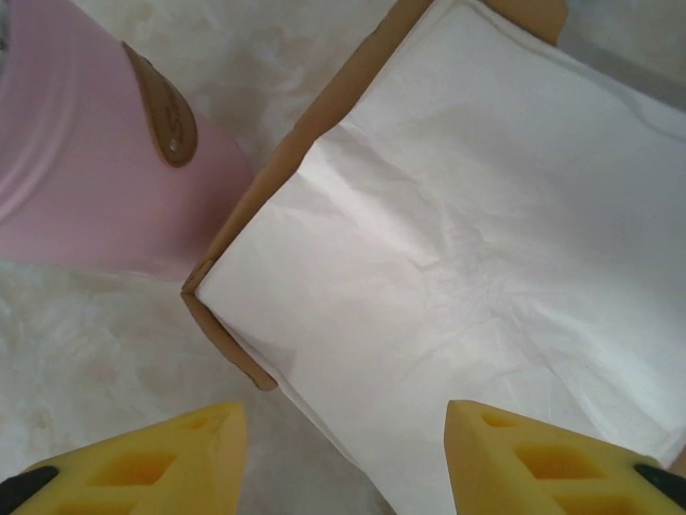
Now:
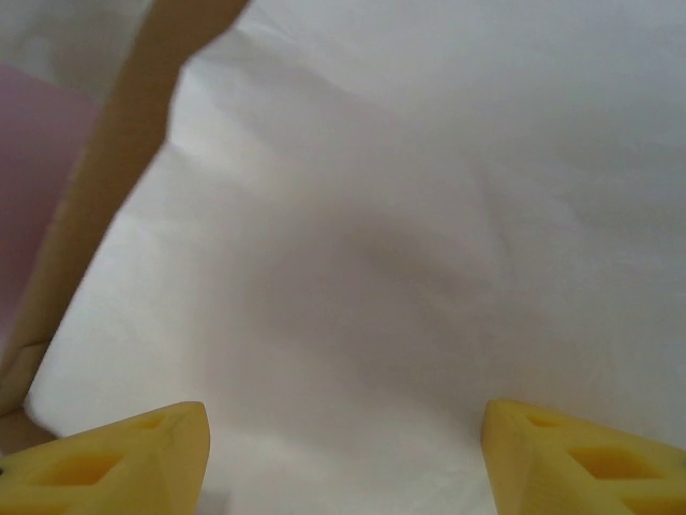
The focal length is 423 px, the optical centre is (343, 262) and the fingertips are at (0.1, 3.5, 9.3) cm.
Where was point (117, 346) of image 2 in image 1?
[252, 269]
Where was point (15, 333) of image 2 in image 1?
[207, 251]
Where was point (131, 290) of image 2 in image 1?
[265, 240]
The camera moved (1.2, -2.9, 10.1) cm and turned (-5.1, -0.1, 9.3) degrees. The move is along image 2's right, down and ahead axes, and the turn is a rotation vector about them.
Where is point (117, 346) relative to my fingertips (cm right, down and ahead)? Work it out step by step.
Match in image 1: (252, 269)
Lens distortion: small
Corrected for the turn = (252, 269) rotated by (5.1, 0.1, -9.3) degrees = (252, 246)
Disparity in x = 252 − 117 = 135 px
Pixels from centre = 252 − 343 = -91 px
Depth = (focal length × move right − pixels from centre × move ahead) / disparity = (423 × 1.2 − (-91) × 10.1) / 135 = (507.6 − (-919.1)) / 135 = 1426.7 / 135 = 10.6 cm
Right of the camera = (x − centre x) × depth / focal length = (117 − 343) × 10.6 / 423 = -5.7 cm
Down from the camera = (y − centre y) × depth / focal length = (346 − 262) × 10.6 / 423 = 2.1 cm
From the fingertips = (right, down, depth) − fingertips = (-5.7, 2.1, 10.6) − (0.1, 3.5, 9.3) = (-5.8, -1.4, 1.3) cm
Between the fingers? no
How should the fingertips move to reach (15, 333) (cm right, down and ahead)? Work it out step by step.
Match in image 1: (207, 251)
Lens distortion: small
Corrected for the turn = (207, 251) rotated by (5.1, 0.1, -9.3) degrees = (204, 236)
Disparity in x = 204 − 15 = 189 px
Pixels from centre = 204 − 343 = -139 px
Depth = (focal length × move right − pixels from centre × move ahead) / disparity = (423 × 1.2 − (-139) × 10.1) / 189 = (507.6 − (-1403.9)) / 189 = 1911.5 / 189 = 10.1 cm
Right of the camera = (x − centre x) × depth / focal length = (15 − 343) × 10.1 / 423 = -7.8 cm
Down from the camera = (y − centre y) × depth / focal length = (333 − 262) × 10.1 / 423 = 1.7 cm
From the fingertips = (right, down, depth) − fingertips = (-7.8, 1.7, 10.1) − (0.1, 3.5, 9.3) = (-7.9, -1.8, 0.8) cm
Between the fingers? no
